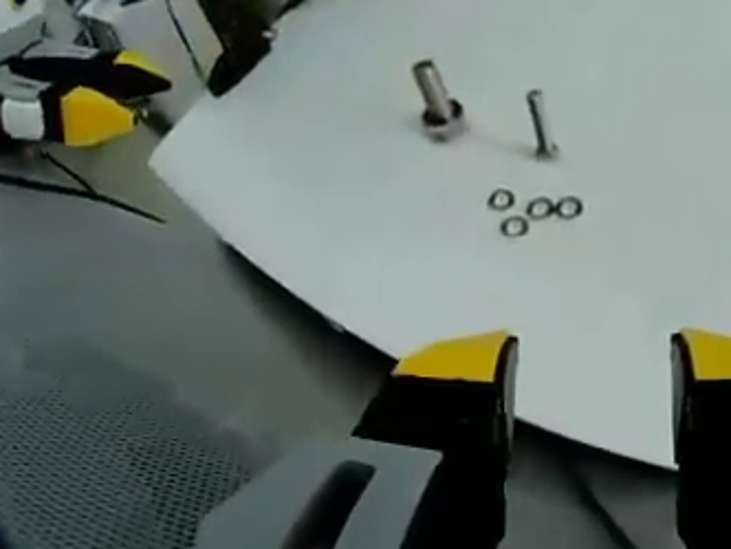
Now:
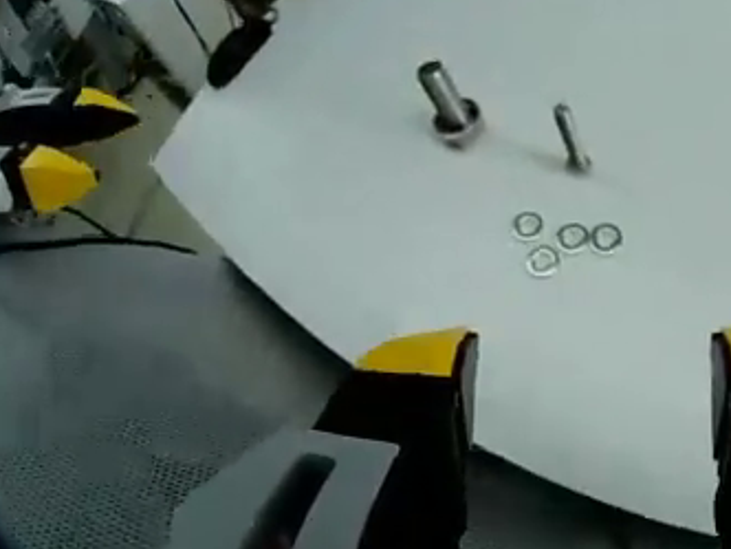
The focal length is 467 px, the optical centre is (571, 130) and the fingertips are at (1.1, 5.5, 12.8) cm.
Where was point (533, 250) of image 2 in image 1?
[506, 220]
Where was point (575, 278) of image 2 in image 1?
[543, 242]
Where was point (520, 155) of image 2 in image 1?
[497, 146]
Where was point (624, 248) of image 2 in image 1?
[585, 216]
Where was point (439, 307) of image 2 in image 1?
[420, 269]
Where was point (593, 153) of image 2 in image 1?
[560, 141]
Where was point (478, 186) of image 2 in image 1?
[458, 171]
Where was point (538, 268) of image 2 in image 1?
[510, 234]
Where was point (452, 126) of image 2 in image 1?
[438, 120]
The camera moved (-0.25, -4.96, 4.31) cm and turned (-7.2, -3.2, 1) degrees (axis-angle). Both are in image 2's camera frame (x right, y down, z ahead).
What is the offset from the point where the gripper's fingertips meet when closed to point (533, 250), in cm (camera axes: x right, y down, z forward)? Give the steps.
Match in image 1: (506, 220)
Lens distortion: small
Corrected for the turn = (506, 220) rotated by (7.2, 3.2, -1) degrees = (534, 161)
Parallax in y = 161 - 250 = -89 px
Pixels from centre = 161 - 130 = 31 px
Depth = (focal length · move down - pixels from centre · move ahead) / parallax = (467 · (-4.96) - 31 · 4.31) / (-89) = (-2316.32 - 133.61) / (-89) = -2449.93 / (-89) = 27.5 cm
Right of the camera ≈ -2.3 cm
Down from the camera ≈ 7.3 cm
Offset = (right, down, depth) - fingertips = (-2.3, 7.3, 27.5) - (1.1, 5.5, 12.8) = (-3.4, 1.8, 14.7) cm
Is that point where the fingertips would close? no
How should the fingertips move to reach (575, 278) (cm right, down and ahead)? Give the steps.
Match in image 1: (543, 242)
Lens distortion: small
Corrected for the turn = (543, 242) rotated by (7.2, 3.2, -1) degrees = (571, 182)
Parallax in y = 182 - 278 = -96 px
Pixels from centre = 182 - 130 = 52 px
Depth = (focal length · move down - pixels from centre · move ahead) / parallax = (467 · (-4.96) - 52 · 4.31) / (-96) = (-2316.32 - 224.12) / (-96) = -2540.44 / (-96) = 26.5 cm
Right of the camera ≈ 0.2 cm
Down from the camera ≈ 8.7 cm
Offset = (right, down, depth) - fingertips = (0.2, 8.7, 26.5) - (1.1, 5.5, 12.8) = (-0.9, 3.2, 13.7) cm
Is that point where the fingertips would close? no
